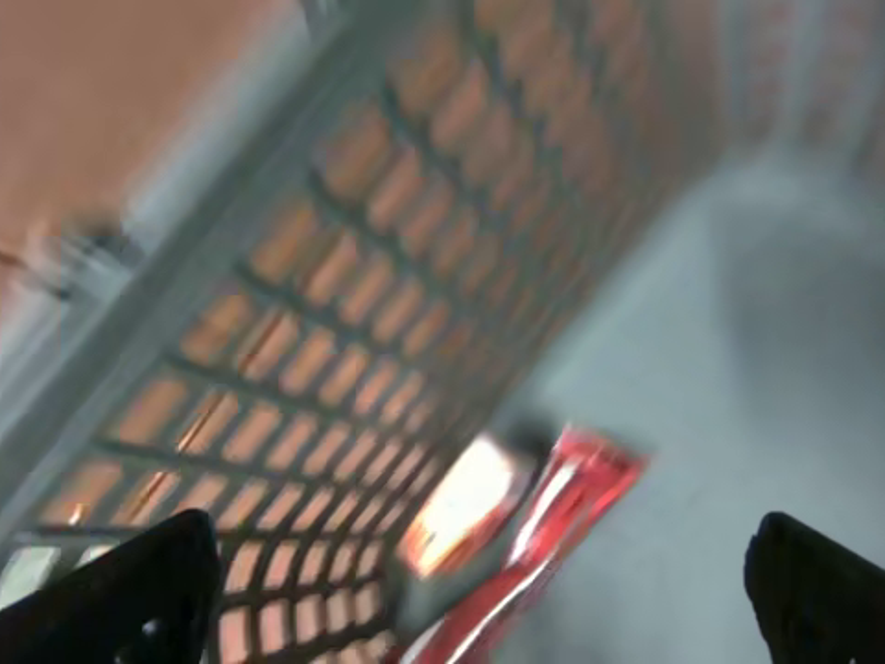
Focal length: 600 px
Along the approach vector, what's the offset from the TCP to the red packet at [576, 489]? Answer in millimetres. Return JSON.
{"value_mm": 183}
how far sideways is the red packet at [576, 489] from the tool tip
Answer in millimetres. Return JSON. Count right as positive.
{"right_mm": 53}
